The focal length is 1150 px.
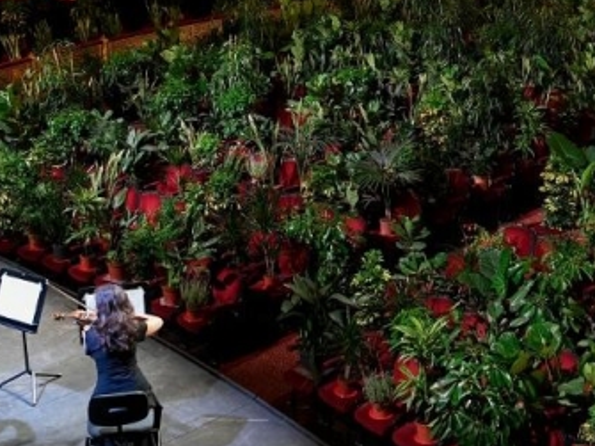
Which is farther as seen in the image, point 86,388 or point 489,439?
point 86,388

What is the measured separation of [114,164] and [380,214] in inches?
105

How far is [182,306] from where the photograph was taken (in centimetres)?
974

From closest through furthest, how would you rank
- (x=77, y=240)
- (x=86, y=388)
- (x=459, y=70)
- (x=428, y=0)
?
(x=86, y=388)
(x=77, y=240)
(x=459, y=70)
(x=428, y=0)

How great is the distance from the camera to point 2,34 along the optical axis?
1658 centimetres

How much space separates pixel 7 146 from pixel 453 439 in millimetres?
6732

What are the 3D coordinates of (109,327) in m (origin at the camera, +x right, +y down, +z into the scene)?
(-1.06, 0.59, 6.70)

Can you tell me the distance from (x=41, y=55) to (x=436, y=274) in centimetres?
777

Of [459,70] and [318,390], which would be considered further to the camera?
[459,70]

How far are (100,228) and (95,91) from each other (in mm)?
3969

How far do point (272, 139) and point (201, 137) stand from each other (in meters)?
1.04

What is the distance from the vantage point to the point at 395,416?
777 centimetres

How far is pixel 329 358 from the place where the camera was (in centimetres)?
841

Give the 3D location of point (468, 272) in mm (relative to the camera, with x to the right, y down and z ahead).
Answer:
(1310, 383, 8779)

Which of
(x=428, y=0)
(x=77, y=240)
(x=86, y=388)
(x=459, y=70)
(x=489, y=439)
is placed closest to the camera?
(x=489, y=439)

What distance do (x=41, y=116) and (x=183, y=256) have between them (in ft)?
12.9

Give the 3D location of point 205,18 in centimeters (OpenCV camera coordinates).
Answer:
(-152, -338, 1911)

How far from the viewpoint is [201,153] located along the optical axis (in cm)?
1174

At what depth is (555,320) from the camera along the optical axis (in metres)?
8.29

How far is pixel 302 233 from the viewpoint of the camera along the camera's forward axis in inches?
379

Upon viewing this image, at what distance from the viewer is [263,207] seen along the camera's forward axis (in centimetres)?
1008

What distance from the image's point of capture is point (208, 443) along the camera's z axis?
24.4 ft

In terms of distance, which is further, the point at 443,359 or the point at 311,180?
the point at 311,180
